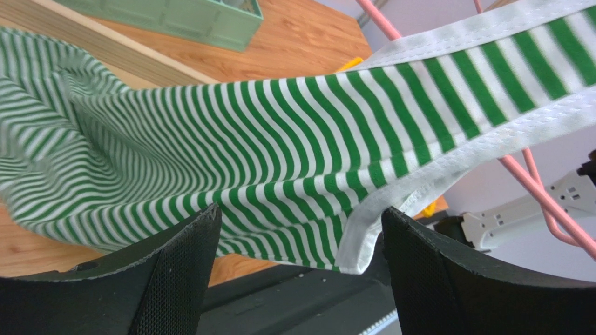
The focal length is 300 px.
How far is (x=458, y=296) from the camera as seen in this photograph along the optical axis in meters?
0.075

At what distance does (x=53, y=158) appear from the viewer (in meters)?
0.293

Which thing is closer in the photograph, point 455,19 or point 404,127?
point 404,127

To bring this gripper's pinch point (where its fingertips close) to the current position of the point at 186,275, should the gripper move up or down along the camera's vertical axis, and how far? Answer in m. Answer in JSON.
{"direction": "down", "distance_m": 0.017}

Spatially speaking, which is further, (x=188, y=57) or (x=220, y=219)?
(x=188, y=57)

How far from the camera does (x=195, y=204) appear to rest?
177 millimetres

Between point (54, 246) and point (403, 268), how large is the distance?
348 mm

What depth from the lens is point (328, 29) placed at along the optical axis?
888 millimetres

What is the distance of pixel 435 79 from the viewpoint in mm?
127

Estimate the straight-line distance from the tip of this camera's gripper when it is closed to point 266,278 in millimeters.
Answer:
312

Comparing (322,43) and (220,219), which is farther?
(322,43)

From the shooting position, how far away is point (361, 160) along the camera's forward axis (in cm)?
14.2

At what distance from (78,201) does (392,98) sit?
0.301 meters

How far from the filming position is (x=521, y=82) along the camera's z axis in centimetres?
11.8

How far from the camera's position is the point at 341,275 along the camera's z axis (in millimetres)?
507

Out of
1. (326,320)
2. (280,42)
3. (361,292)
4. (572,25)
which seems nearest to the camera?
(572,25)

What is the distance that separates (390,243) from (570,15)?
0.363 feet

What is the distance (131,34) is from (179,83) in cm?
12.2

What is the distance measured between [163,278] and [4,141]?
321 millimetres

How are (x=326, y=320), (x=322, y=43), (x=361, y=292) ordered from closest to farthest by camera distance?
(x=326, y=320)
(x=361, y=292)
(x=322, y=43)

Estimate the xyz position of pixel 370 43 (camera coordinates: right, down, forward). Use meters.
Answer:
(0.237, -0.442, 1.046)

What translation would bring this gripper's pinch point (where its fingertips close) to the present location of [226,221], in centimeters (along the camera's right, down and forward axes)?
(-4.2, 1.0, 2.0)

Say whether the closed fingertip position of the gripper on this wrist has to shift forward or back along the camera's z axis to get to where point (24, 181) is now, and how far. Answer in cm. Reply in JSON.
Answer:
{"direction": "forward", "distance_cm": 13.1}

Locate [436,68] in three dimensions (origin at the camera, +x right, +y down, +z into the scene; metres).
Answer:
(0.057, -0.043, 0.127)

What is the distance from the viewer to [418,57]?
12.9cm

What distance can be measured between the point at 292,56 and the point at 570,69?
0.651 metres

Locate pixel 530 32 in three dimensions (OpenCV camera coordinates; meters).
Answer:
(0.089, -0.054, 0.117)
